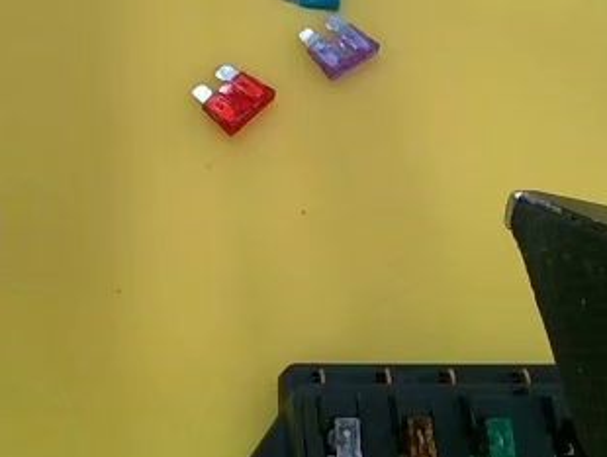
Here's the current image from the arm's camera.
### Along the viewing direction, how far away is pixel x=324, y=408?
Estimated at 0.172 meters.

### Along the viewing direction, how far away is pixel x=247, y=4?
Estimated at 0.240 meters.

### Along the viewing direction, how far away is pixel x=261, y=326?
Estimated at 0.202 meters.

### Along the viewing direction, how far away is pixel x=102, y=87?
Estimated at 0.221 meters.

